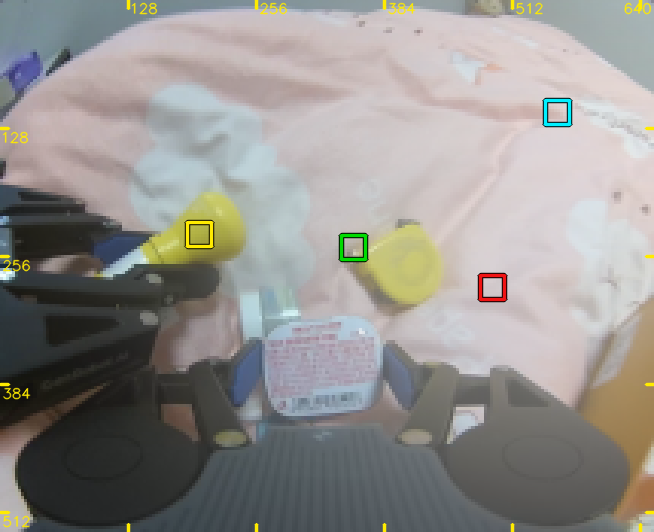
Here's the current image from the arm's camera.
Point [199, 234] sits 13.8 cm from the camera.
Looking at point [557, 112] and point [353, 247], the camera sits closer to point [353, 247].
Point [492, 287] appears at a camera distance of 18.2 cm.
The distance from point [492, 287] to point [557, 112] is 28.7 cm.
